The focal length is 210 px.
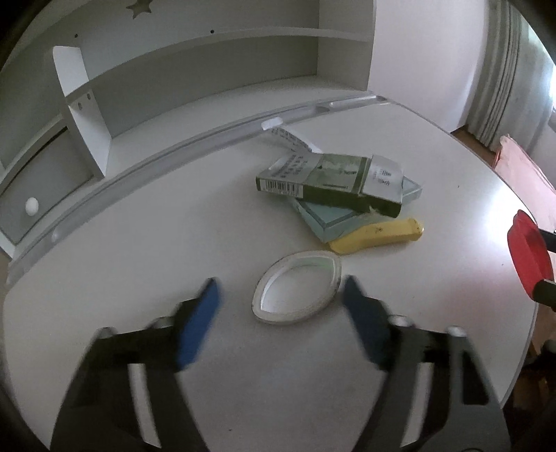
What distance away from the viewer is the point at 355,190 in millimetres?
124

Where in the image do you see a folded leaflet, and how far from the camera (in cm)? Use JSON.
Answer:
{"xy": [292, 141], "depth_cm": 20.3}

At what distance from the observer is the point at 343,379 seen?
90 millimetres

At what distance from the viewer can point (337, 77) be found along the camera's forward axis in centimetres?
38.2

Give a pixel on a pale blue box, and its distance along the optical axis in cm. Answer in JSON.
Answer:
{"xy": [334, 217], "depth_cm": 12.7}

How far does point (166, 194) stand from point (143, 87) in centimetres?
25.4

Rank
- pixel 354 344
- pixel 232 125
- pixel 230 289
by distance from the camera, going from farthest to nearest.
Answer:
pixel 232 125
pixel 230 289
pixel 354 344

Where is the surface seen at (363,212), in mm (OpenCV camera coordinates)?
(52, -8, 124)

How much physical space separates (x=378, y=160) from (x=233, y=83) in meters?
0.34

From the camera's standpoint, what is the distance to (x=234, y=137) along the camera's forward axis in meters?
0.23

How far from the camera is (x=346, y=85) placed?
37.0cm

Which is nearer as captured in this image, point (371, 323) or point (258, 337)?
point (371, 323)

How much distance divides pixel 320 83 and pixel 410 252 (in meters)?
0.40

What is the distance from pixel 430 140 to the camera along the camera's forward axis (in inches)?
9.42

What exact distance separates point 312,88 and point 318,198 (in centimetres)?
32.2

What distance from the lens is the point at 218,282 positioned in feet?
0.41

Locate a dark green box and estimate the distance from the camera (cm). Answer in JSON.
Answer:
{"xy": [330, 184], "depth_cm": 13.3}

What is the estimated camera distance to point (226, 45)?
0.906ft

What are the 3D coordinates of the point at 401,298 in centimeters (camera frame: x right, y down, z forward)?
(7.9, 4.7, 11.5)

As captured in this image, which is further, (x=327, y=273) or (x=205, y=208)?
(x=205, y=208)

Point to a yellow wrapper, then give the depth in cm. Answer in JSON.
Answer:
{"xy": [379, 236], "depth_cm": 12.9}

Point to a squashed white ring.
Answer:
(297, 290)

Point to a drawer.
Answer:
(38, 195)
